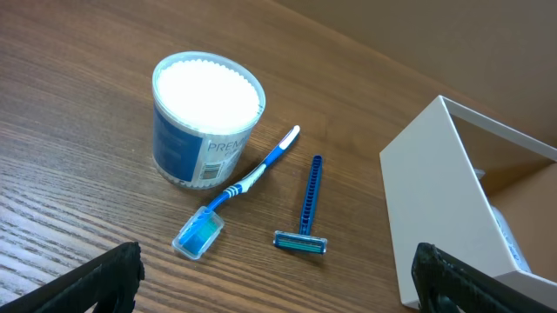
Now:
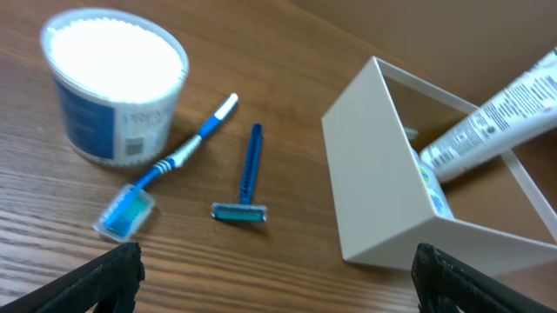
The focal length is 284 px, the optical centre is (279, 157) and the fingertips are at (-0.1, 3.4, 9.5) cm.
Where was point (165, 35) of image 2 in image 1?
[247, 74]
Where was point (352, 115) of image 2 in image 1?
[414, 152]
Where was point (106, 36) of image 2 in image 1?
[199, 75]
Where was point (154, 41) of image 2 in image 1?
[237, 80]
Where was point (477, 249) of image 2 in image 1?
out of view
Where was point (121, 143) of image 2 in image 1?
[200, 168]
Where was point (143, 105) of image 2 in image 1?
[225, 136]
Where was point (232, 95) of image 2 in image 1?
[295, 126]
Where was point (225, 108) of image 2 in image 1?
[289, 139]
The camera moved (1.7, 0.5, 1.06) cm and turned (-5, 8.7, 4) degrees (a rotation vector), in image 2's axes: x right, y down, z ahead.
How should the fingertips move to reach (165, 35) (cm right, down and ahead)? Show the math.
Match in image 1: (247, 74)
Lens distortion: small
Corrected for the turn = (247, 74) rotated by (5, -8.7, -4) degrees = (193, 47)
Parallax in x = 193 - 165 = 28 px
Pixels from centre = 193 - 279 = -86 px
Depth = (focal length * move right - pixels from centre * move ahead) / parallax = (284 * 1.7 - (-86) * 1.06) / 28 = (482.8 - (-91.16)) / 28 = 573.96 / 28 = 20.5 cm
Right of the camera = (x - centre x) * depth / focal length = (165 - 279) * 20.5 / 284 = -8.2 cm
Down from the camera = (y - centre y) * depth / focal length = (35 - 157) * 20.5 / 284 = -8.8 cm
From the fingertips = (right, down, depth) - fingertips = (-8.2, -8.8, 20.5) - (-0.1, 3.4, 9.5) = (-8.1, -12.2, 11.0) cm
Between the fingers? no
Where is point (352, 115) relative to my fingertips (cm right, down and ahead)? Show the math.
Match in image 1: (414, 152)
Lens distortion: small, but the parallax is too slight for a reliable depth
Estimated depth ~ 30.1 cm
Right of the camera = (x - centre x) * depth / focal length = (352 - 279) * 30.1 / 284 = 7.7 cm
Down from the camera = (y - centre y) * depth / focal length = (115 - 157) * 30.1 / 284 = -4.5 cm
From the fingertips = (right, down, depth) - fingertips = (7.7, -4.5, 30.1) - (-0.1, 3.4, 9.5) = (7.8, -7.9, 20.6) cm
Between the fingers? no
